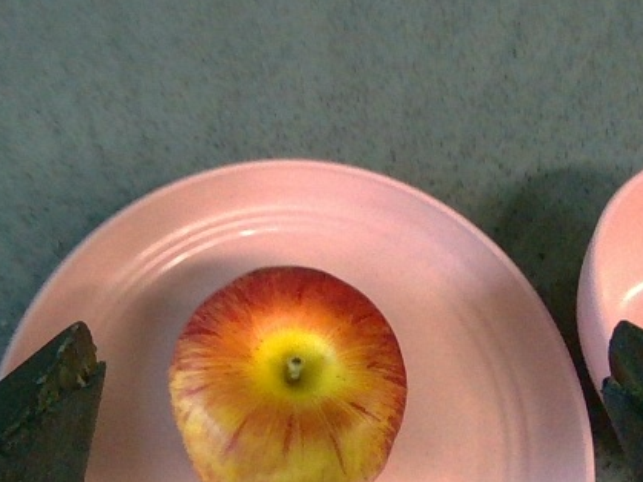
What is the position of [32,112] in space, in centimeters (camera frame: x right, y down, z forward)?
(-14.4, -6.4, 29.4)

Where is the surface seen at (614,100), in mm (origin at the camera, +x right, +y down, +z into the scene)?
(155, -75, 328)

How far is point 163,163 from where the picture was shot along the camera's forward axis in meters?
0.28

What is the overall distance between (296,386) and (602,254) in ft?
0.39

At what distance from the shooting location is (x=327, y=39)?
0.34 meters

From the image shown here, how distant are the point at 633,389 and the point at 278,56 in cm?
27.0

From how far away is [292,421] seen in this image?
162 millimetres

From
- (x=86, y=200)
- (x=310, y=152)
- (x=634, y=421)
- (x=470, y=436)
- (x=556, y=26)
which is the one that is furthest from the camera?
(x=556, y=26)

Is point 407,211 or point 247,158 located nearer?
point 407,211

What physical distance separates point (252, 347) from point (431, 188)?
14.7cm

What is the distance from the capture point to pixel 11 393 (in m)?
0.08

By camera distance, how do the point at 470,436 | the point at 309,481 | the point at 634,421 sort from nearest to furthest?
the point at 634,421 < the point at 309,481 < the point at 470,436

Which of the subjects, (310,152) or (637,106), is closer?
(310,152)

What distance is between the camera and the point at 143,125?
0.29 m

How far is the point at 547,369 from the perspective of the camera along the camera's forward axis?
22.0 cm

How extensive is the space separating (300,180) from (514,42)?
0.17 meters

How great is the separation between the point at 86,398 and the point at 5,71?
0.904 feet

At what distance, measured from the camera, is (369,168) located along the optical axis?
0.957ft

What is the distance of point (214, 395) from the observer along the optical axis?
0.17m

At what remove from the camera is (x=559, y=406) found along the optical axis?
21.4 centimetres

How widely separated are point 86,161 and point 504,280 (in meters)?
0.19

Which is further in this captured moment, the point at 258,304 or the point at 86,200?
the point at 86,200

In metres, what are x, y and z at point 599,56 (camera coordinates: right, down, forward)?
(0.156, -0.104, 0.345)
